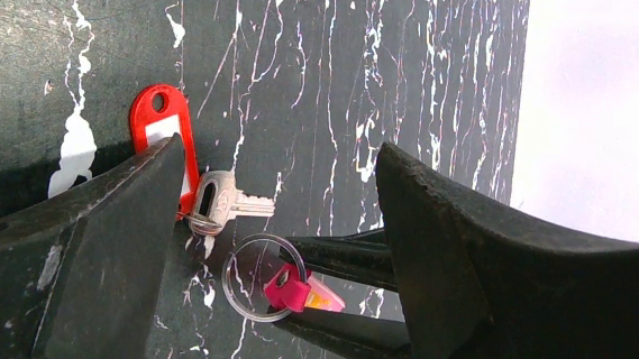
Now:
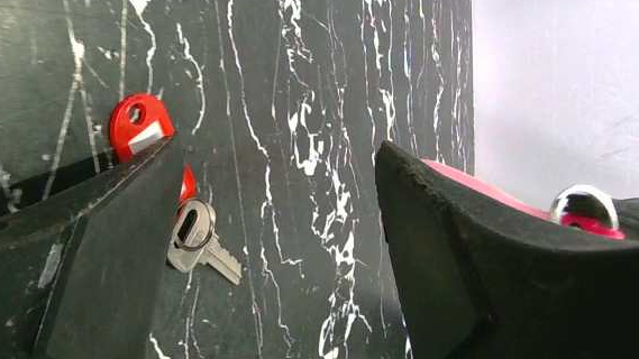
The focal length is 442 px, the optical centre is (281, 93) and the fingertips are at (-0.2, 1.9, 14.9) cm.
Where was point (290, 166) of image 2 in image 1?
[351, 167]
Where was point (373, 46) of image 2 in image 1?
[430, 93]
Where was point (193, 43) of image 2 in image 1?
[305, 39]
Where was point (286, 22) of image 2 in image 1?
[368, 47]
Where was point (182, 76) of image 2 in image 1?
[293, 61]
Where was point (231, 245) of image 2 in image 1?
[299, 212]
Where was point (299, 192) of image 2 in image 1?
[353, 192]
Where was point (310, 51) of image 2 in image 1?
[381, 77]
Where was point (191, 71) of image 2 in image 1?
[299, 59]
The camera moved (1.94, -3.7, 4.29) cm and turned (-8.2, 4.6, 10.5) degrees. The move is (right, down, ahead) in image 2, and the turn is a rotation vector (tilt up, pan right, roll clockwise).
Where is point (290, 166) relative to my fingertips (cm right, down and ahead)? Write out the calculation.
In image 1: (351, 167)
Lens distortion: small
With the camera's turn undone = (351, 167) rotated by (8.2, -4.6, -10.5) degrees = (321, 93)
Shift in y = 93 - 166 = -73 px
Pixels from centre = 93 - 93 = 0 px
Depth = (focal length * move down - pixels from centre * move ahead) / shift = (442 * (-3.7) - 0 * 4.29) / (-73) = (-1635.4 - 0) / (-73) = -1635.4 / (-73) = 22.4 cm
Right of the camera = (x - centre x) * depth / focal length = (290 - 281) * 22.4 / 442 = 0.5 cm
Down from the camera = (y - centre y) * depth / focal length = (166 - 93) * 22.4 / 442 = 3.7 cm
From the fingertips = (right, down, depth) - fingertips = (0.5, 3.7, 22.4) - (-0.2, 1.9, 14.9) = (0.7, 1.8, 7.5) cm
Is that point where the fingertips would close? no
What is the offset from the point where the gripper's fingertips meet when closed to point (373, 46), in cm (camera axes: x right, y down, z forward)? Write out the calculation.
In image 1: (430, 93)
Lens distortion: small
With the camera's turn undone = (430, 93) rotated by (8.2, -4.6, -10.5) degrees = (385, 7)
Shift in y = 7 - 46 = -39 px
Pixels from centre = 7 - 93 = -86 px
Depth = (focal length * move down - pixels from centre * move ahead) / shift = (442 * (-3.7) - (-86) * 4.29) / (-39) = (-1635.4 - (-368.94)) / (-39) = -1266.46 / (-39) = 32.5 cm
Right of the camera = (x - centre x) * depth / focal length = (373 - 281) * 32.5 / 442 = 6.8 cm
Down from the camera = (y - centre y) * depth / focal length = (46 - 93) * 32.5 / 442 = -3.5 cm
From the fingertips = (right, down, depth) - fingertips = (6.8, -3.5, 32.5) - (-0.2, 1.9, 14.9) = (7.0, -5.4, 17.6) cm
Is that point where the fingertips would close? no
